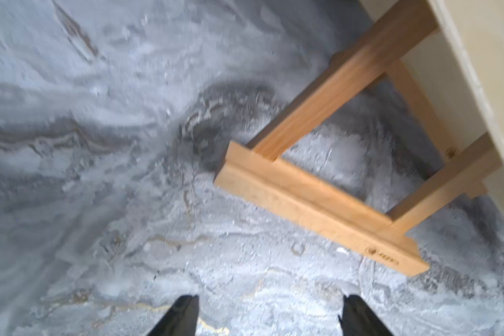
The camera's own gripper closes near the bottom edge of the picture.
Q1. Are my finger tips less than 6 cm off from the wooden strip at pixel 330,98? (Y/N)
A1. N

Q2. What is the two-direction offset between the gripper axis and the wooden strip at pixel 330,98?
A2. 3.5 cm to the right / 5.0 cm up

